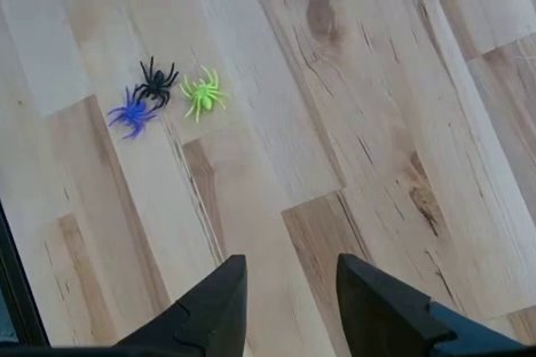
Query: If the camera-carrying gripper advances 20 cm, do the fingertips travel past the point even with the small purple spider seen at x=135, y=114? (yes/no)
Result: yes
Query: Would the small purple spider seen at x=135, y=114 need to be moved right to sit directly in line with the unmoving gripper? (yes/no)
Result: yes
Query: For the gripper to line itself up with the black spider seen at x=158, y=81, does it need to move left or right?
Result: left
